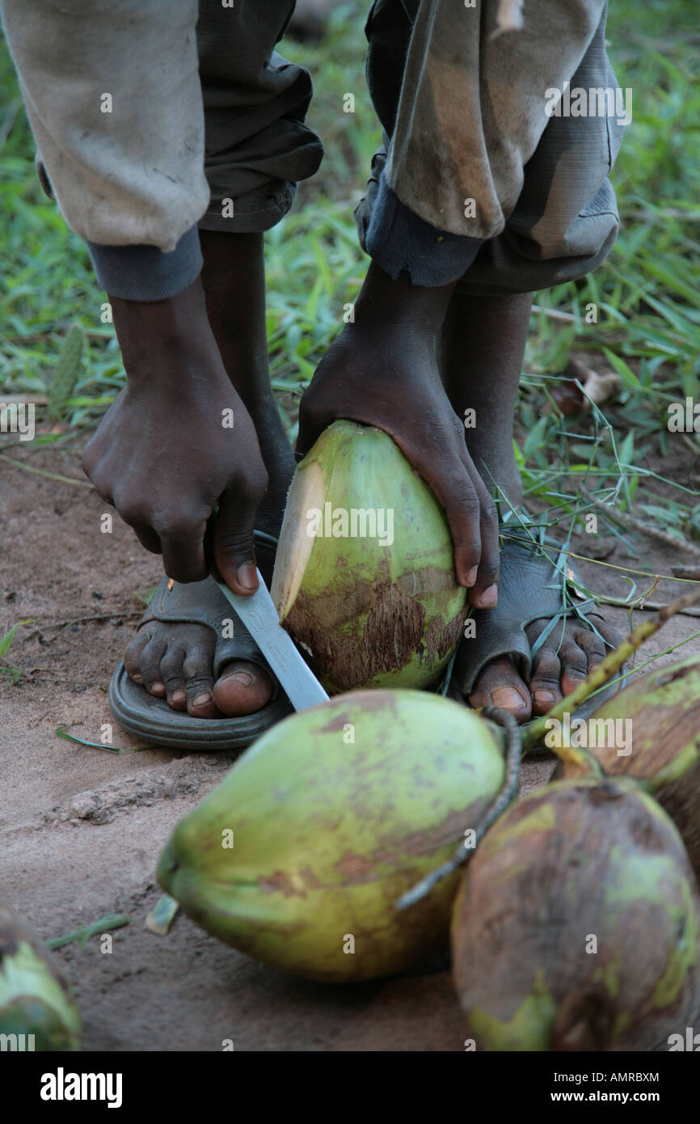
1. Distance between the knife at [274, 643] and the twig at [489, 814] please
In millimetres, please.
About 322 millimetres.
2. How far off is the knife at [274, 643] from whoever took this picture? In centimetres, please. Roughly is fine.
About 120 centimetres.
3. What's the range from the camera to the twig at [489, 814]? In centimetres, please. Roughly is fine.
About 92 centimetres.
